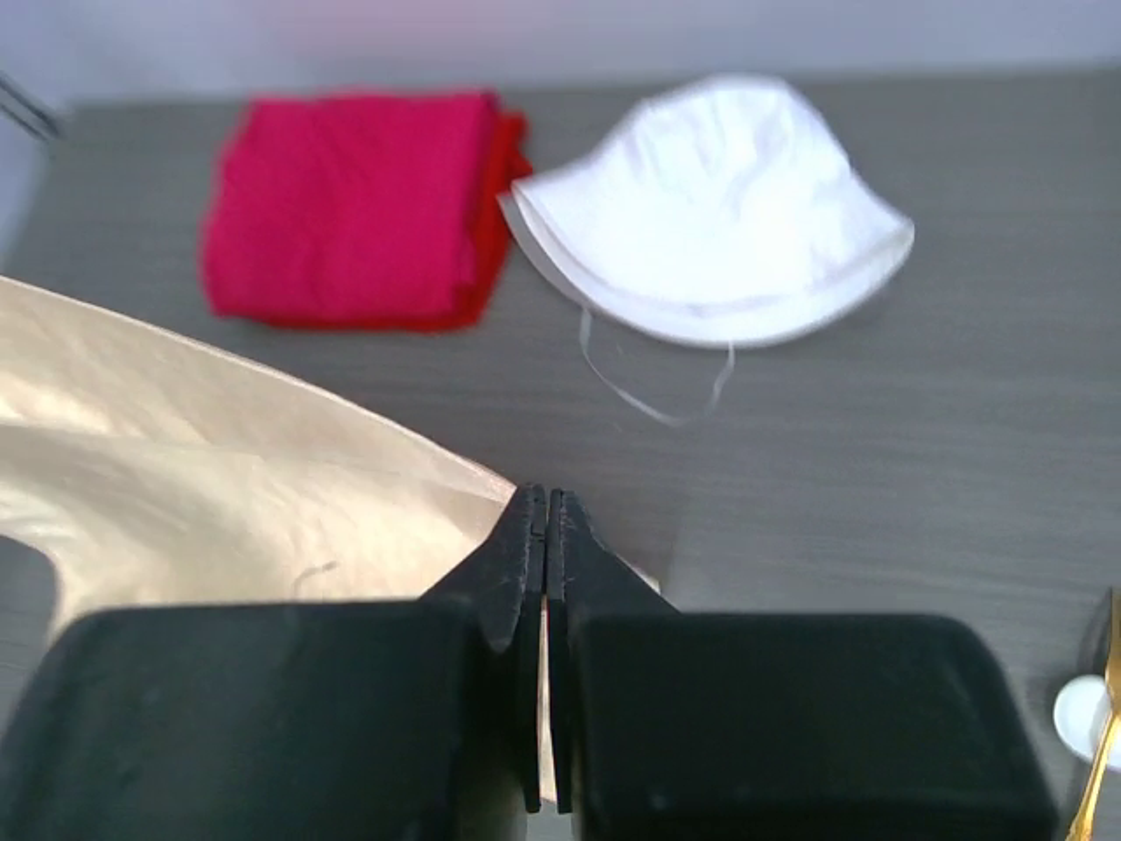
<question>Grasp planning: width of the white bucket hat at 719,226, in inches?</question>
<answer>roughly 8.7 inches</answer>
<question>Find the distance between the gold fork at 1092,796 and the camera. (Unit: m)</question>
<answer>roughly 0.386 meters</answer>
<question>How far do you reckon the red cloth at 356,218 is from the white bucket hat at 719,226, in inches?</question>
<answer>roughly 12.1 inches</answer>
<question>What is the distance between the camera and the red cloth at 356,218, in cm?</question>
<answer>roughly 59.2 centimeters</answer>
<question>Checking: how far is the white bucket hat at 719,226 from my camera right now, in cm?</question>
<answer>roughly 51.8 centimeters</answer>
